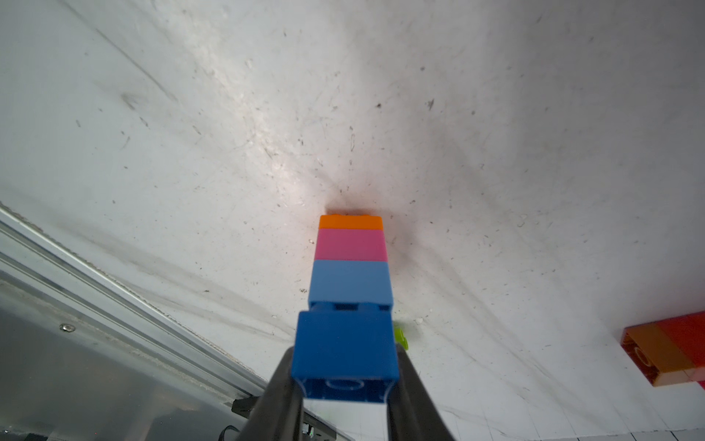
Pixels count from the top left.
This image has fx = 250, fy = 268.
Measure the width of the dark blue lego brick at (343,365) from the image.
Answer: 3.0 cm
